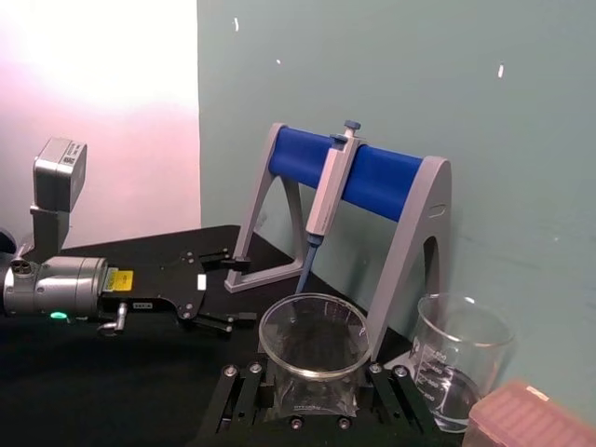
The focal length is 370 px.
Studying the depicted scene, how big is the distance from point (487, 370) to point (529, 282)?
0.340ft

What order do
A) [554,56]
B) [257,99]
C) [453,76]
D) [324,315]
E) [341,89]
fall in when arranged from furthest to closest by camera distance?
[257,99] > [341,89] > [453,76] > [554,56] > [324,315]

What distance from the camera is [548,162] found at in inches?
13.92

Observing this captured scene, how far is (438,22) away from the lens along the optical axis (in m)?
0.424

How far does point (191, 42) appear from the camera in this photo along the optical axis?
971 millimetres

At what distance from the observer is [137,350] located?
458mm

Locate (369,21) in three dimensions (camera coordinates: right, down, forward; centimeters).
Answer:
(10.2, -28.1, 50.7)

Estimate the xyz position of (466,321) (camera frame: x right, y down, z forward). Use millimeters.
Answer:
(195, 112, 417)

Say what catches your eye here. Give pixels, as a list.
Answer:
- flask (314, 358)
- beaker (459, 364)

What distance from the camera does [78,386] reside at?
0.400 metres

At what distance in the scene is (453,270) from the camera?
0.456m

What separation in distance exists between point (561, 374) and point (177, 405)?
0.398 m

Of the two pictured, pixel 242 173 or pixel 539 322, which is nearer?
pixel 539 322

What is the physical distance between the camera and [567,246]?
350mm

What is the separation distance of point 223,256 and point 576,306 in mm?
363

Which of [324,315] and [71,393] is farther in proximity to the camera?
[71,393]

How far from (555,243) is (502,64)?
0.621 feet

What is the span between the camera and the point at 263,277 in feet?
2.104
